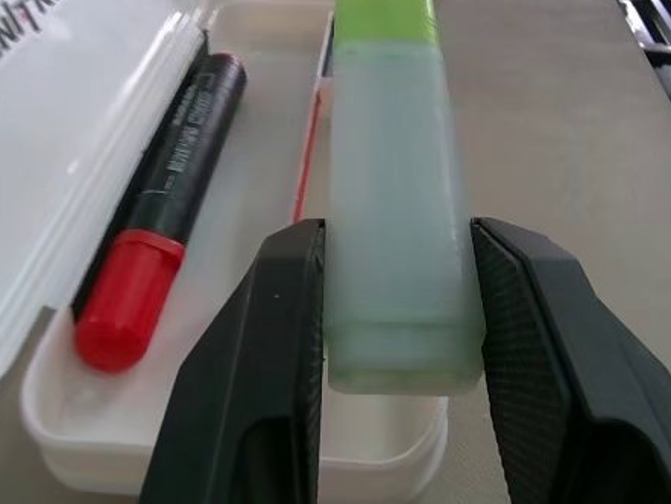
gripper aperture needed for the red marker near x=113, y=330 in cm? Just the number.
=> 1.6
I'm trying to figure out if the green marker near x=404, y=307 or the red marker near x=113, y=330 is closer to the camera. Which?
=> green marker
How far from the red marker near x=113, y=330 is the green marker near x=404, y=307 in cm? Just the number.
=> 7.8
